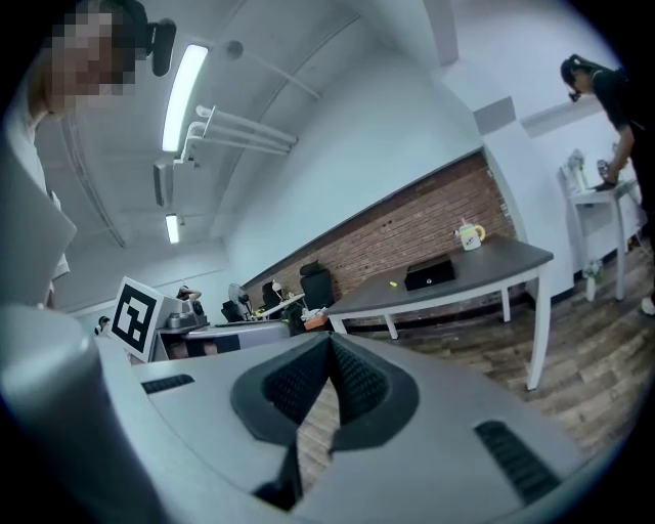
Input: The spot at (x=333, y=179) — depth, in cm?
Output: ~160.2 cm
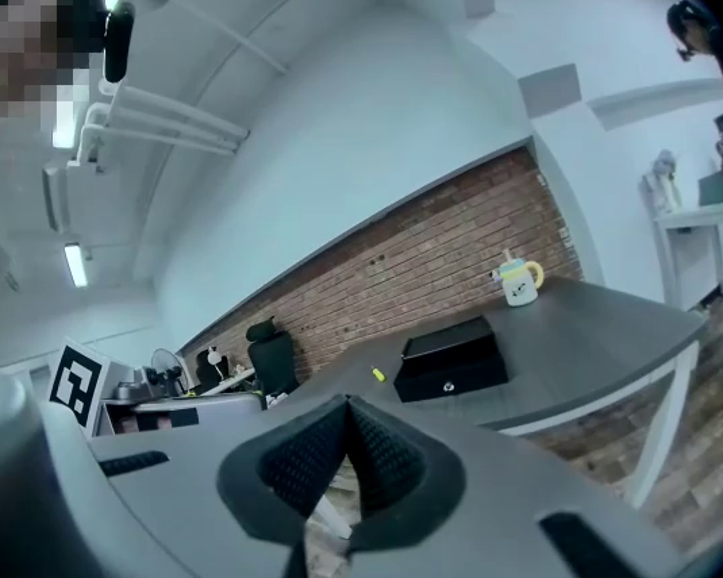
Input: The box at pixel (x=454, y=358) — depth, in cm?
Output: ~47.1 cm
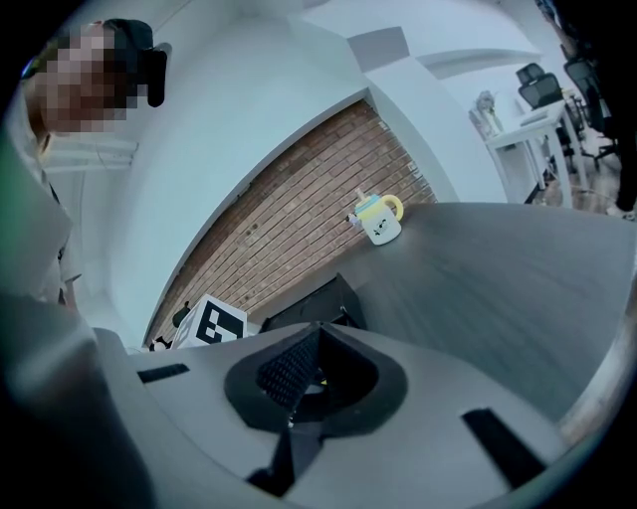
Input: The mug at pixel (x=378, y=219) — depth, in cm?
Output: ~46.5 cm
